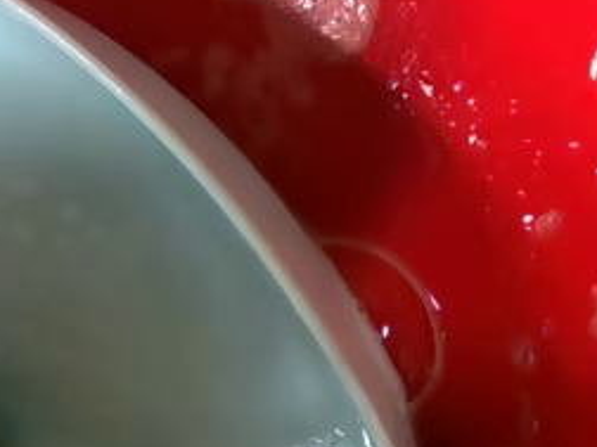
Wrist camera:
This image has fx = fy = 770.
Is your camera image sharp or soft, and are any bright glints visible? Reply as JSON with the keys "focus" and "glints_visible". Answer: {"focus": "soft", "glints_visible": true}
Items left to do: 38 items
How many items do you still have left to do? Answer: I have 38 items left to do.
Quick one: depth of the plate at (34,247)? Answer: Approximately 0.123 meters.
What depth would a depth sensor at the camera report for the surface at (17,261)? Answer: Approximately 0.125 meters.
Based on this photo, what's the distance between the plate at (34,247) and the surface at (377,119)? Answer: Approximately 0.061 meters.
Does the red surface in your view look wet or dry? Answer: Wet
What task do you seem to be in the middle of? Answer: I seem to be washing or rinsing a dish in a red basin.
